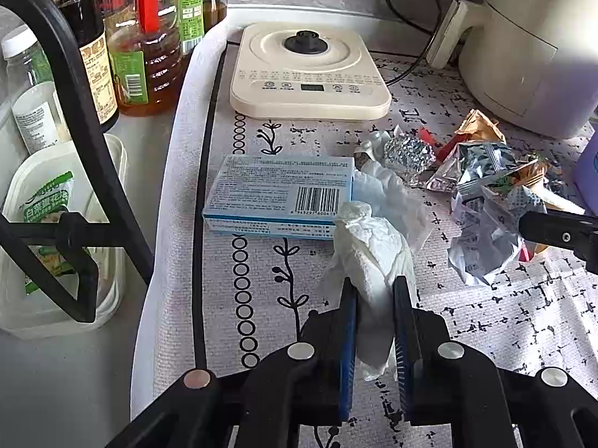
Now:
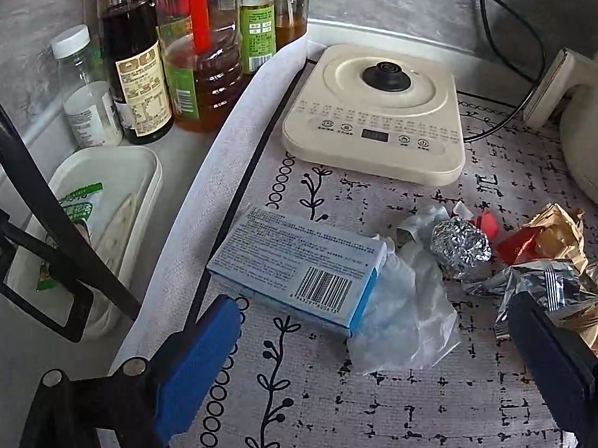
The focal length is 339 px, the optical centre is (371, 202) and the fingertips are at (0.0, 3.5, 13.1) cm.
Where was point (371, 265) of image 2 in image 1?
[349, 175]
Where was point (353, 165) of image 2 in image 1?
[299, 114]
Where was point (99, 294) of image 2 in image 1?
[106, 265]
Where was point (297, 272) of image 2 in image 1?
[290, 193]
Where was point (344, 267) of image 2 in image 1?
[328, 180]
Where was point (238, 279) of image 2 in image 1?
[237, 213]
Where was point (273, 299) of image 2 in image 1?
[275, 220]
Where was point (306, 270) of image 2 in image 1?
[297, 190]
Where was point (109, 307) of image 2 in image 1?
[114, 280]
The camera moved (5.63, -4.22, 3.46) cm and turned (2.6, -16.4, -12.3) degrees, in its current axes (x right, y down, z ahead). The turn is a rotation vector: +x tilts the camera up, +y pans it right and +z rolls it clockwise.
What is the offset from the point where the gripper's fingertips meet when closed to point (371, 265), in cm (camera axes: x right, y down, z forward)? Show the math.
In image 1: (349, 175)
Lens distortion: small
With the camera's turn undone = (349, 175) rotated by (-2.6, 16.4, 12.3) degrees = (451, 196)
Parallax in x = 451 - 371 = 80 px
Pixels from centre = 451 - 371 = 80 px
Depth = (focal length × move right - pixels from centre × move ahead) / parallax = (339 × 5.63 - 80 × 3.46) / 80 = (1908.57 - 276.8) / 80 = 1631.77 / 80 = 20.4 cm
Right of the camera = (x - centre x) × depth / focal length = (371 - 371) × 20.4 / 339 = 0.0 cm
Down from the camera = (y - centre y) × depth / focal length = (265 - 202) × 20.4 / 339 = 3.8 cm
From the fingertips = (right, down, depth) - fingertips = (0.0, 3.8, 20.4) - (0.0, 3.5, 13.1) = (0.0, 0.3, 7.3) cm
Would closing now pinch that exact spot? no
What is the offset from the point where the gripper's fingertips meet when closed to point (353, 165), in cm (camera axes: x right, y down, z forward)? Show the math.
In image 1: (299, 114)
Lens distortion: small
With the camera's turn undone = (299, 114) rotated by (-2.6, 16.4, 12.3) degrees = (415, 128)
Parallax in x = 415 - 353 = 62 px
Pixels from centre = 415 - 371 = 44 px
Depth = (focal length × move right - pixels from centre × move ahead) / parallax = (339 × 5.63 - 44 × 3.46) / 62 = (1908.57 - 152.24) / 62 = 1756.33 / 62 = 28.3 cm
Right of the camera = (x - centre x) × depth / focal length = (353 - 371) × 28.3 / 339 = -1.5 cm
Down from the camera = (y - centre y) × depth / focal length = (165 - 202) × 28.3 / 339 = -3.1 cm
From the fingertips = (right, down, depth) - fingertips = (-1.5, -3.1, 28.3) - (0.0, 3.5, 13.1) = (-1.5, -6.6, 15.2) cm
Would closing now pinch that exact spot? no
